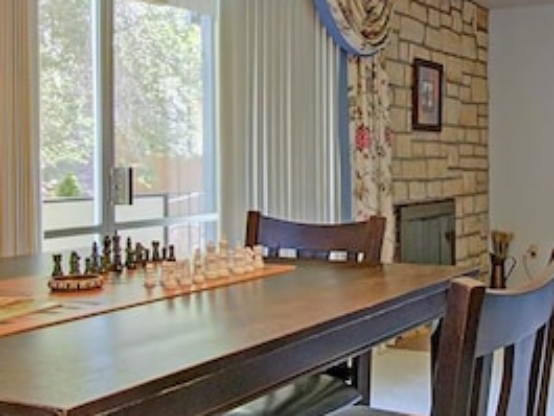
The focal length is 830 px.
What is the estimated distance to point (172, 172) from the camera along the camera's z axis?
354cm

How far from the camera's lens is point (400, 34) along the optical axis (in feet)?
16.3

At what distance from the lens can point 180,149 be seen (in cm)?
358

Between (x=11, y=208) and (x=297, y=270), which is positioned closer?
(x=297, y=270)

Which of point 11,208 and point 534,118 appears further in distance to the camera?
point 534,118

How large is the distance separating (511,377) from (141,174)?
247cm

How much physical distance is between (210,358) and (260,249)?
87 centimetres

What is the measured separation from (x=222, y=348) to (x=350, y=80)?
329cm

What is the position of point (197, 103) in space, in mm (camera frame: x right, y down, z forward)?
(-331, -452, 3635)

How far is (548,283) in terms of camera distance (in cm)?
116

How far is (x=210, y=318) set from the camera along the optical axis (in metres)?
1.30

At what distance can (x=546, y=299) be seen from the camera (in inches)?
45.6

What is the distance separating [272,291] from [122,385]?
65 cm

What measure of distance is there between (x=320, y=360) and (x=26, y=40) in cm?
183

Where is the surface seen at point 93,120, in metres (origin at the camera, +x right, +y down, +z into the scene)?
(-0.67, -0.33, 3.20)

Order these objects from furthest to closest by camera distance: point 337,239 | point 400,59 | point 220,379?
point 400,59
point 337,239
point 220,379

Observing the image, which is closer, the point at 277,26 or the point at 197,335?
the point at 197,335

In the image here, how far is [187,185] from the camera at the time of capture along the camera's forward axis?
3606 mm

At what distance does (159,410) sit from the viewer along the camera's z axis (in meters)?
0.98

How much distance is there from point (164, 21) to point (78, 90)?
0.56m

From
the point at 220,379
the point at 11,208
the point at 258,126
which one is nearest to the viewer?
the point at 220,379

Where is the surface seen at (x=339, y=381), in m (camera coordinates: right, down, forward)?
(0.15, 0.40, 1.96)

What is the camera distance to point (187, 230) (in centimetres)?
362
